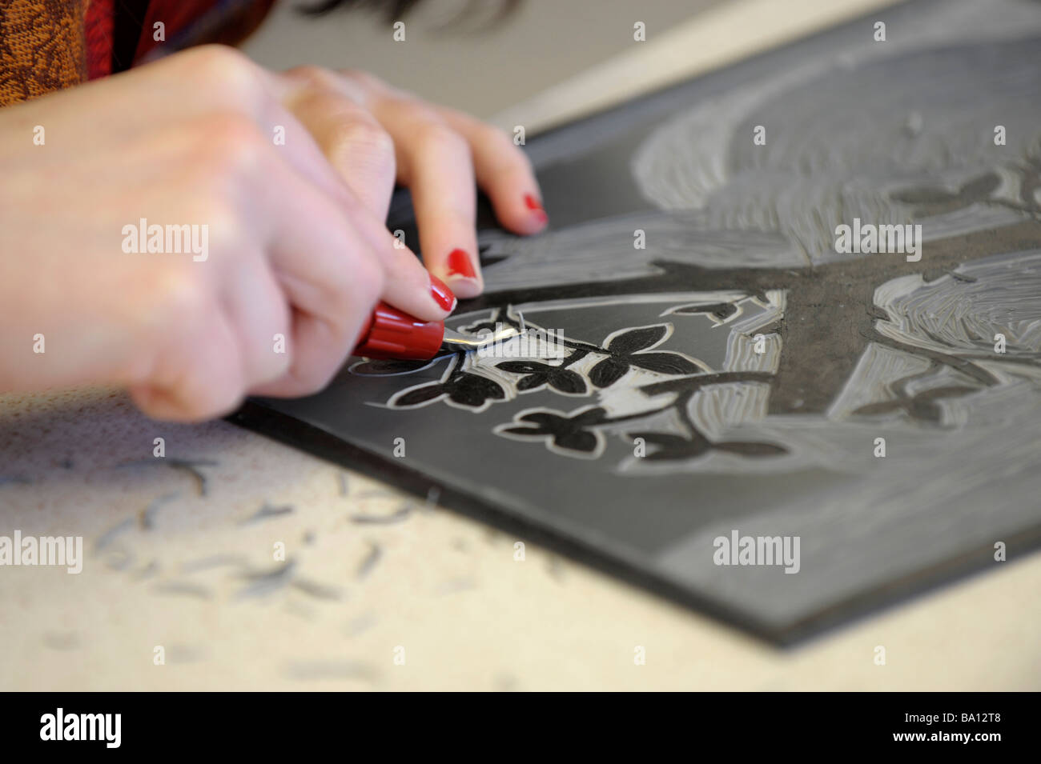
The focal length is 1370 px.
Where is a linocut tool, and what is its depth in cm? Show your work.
Pixel: (416, 336)
Opposite edges: (358, 336), (519, 334)
Span in pixels = sqrt((519 - 358)**2 + (336 - 334)**2) = 161 px
True span ~ 5.8 cm
Depth = focal length * true span / span in pixels = 1370 * 5.8 / 161 = 49.4 cm
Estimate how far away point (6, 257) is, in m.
0.41
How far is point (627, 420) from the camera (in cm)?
45.8
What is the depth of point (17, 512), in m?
0.45
